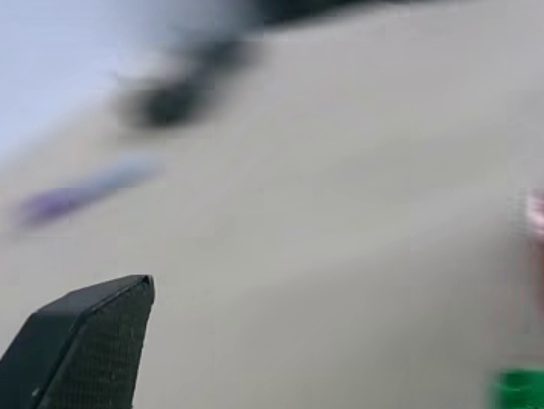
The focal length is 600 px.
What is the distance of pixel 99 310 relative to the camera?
80 mm

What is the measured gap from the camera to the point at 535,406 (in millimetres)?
160

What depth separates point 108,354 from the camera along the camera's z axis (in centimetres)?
8.1

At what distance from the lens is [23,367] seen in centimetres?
6.7

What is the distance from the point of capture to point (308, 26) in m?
0.769
